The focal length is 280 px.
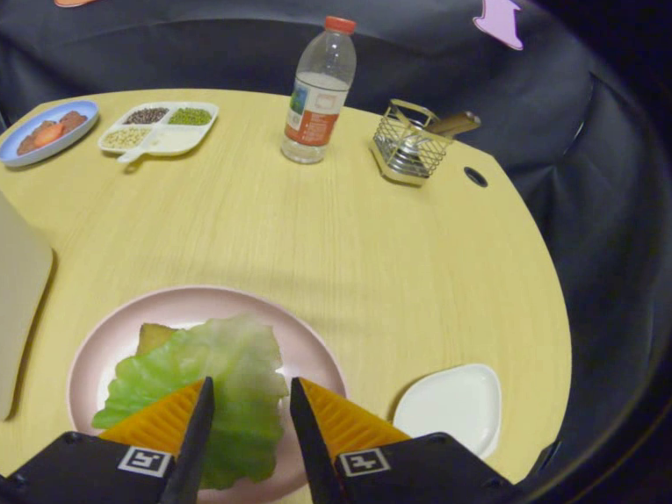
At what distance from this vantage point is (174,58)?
41.2 cm

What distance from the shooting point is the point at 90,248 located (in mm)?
196

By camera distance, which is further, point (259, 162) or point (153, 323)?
point (259, 162)

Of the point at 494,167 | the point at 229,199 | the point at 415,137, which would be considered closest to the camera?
the point at 229,199

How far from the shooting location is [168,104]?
1.146 feet

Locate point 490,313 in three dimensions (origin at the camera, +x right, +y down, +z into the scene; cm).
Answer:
(20.2, 8.3, 31.1)

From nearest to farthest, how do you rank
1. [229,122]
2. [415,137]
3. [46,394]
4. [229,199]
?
[46,394] < [229,199] < [415,137] < [229,122]

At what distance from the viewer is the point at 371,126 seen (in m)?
0.503

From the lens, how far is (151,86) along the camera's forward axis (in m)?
0.456

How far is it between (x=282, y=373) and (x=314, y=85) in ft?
1.050

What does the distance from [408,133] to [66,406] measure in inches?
19.43

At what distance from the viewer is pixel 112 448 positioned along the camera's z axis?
0.044 metres

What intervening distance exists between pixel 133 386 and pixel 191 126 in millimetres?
369

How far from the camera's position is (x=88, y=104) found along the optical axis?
28.7cm

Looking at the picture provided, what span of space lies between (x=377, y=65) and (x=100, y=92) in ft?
2.272

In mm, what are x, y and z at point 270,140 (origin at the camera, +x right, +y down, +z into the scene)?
(-87, -191, 381)

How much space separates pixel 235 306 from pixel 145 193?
19.2 cm

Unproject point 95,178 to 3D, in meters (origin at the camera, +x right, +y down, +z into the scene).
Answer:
(-0.288, -0.112, 0.244)

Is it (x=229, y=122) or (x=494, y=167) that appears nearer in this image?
(x=229, y=122)

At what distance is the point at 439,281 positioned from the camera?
311mm

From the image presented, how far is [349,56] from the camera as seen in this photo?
0.231m

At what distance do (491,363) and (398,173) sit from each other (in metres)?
0.304

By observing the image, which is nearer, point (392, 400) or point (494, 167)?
point (392, 400)
